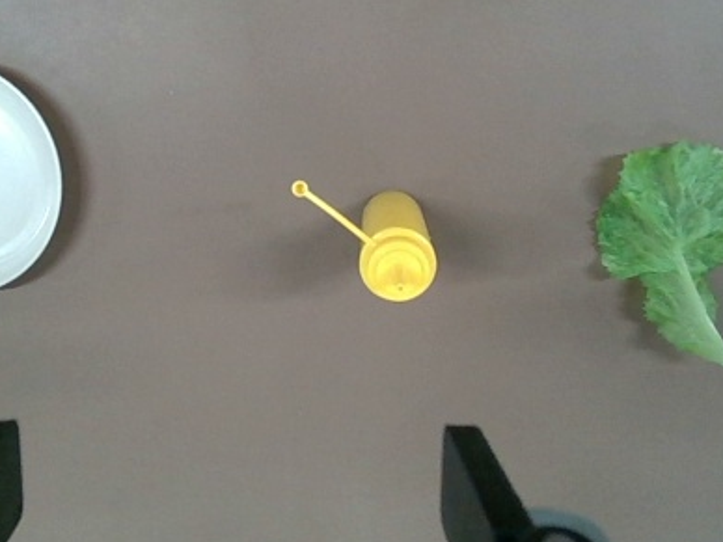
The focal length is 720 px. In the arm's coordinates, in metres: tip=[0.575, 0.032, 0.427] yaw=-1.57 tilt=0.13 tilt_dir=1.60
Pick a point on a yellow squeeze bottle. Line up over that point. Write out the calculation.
Yellow squeeze bottle: at (399, 261)
Where the gripper would land: (335, 189)
Gap right in the picture: about 0.046 m
Gap up in the picture: about -0.024 m
Picture right, in the arm's axes = (cos(yaw), sin(yaw)) = (cos(-1.57), sin(-1.57)) = (0.001, -1.000)
Picture up, in the arm's axes = (-sin(yaw), cos(yaw)) = (1.000, 0.001)
Move = gap right * picture right + gap up * picture up = 0.046 * (0.001, -1.000) + (-0.024) * (1.000, 0.001) = (-0.024, -0.046) m
Goal = tip + move = (0.575, 0.032) + (-0.024, -0.046) = (0.551, -0.014) m
Distance to move = sqrt((-0.024)^2 + (-0.046)^2) = 0.052 m
Already lined up (within 0.02 m)? 0.052 >= 0.02, so no
